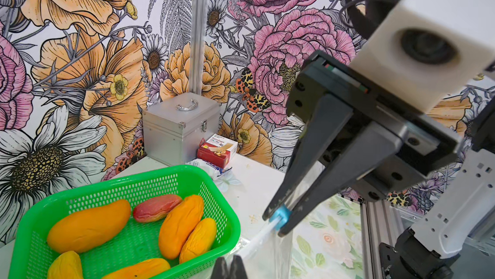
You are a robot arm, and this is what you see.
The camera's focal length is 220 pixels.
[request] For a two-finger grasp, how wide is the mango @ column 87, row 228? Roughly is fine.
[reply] 8 centimeters.
